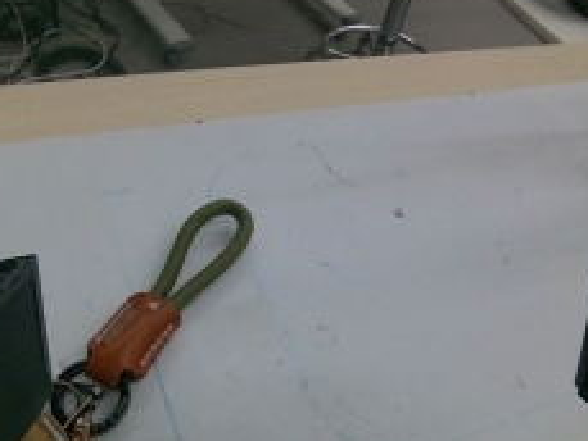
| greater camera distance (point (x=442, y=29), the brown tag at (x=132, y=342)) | point (x=442, y=29) |
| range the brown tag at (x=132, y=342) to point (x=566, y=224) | 25 cm |
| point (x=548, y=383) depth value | 24 cm |
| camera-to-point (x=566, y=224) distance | 32 cm |
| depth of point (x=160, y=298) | 22 cm |
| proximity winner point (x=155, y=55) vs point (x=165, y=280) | point (x=165, y=280) |
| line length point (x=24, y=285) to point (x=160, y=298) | 14 cm |
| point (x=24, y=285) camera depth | 8 cm |
